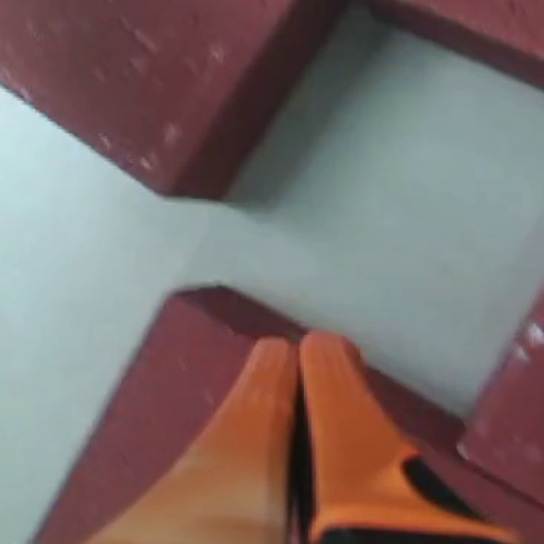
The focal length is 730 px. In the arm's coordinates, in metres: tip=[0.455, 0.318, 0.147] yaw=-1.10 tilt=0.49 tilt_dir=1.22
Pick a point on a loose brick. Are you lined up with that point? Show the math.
Loose brick: pixel (116, 6)
Spot straight below the gripper: (442, 285)
Gap right in the picture ≈ -0.103 m
Gap up in the picture ≈ 0.095 m
Picture right, in the arm's axes = (cos(yaw), sin(yaw)) = (cos(-1.10), sin(-1.10)) = (0.454, -0.891)
Picture up, in the arm's axes = (-sin(yaw), cos(yaw)) = (0.891, 0.454)
Move = gap right × picture right + gap up × picture up = -0.103 × (0.454, -0.891) + 0.095 × (0.891, 0.454) = (0.038, 0.135) m
New position = tip + move = (0.455, 0.318) + (0.038, 0.135) = (0.493, 0.453) m
Distance to move = √(0.038² + 0.135²) = 0.140 m
Lined up (within 0.02 m)? 0.140 ≥ 0.02, so no
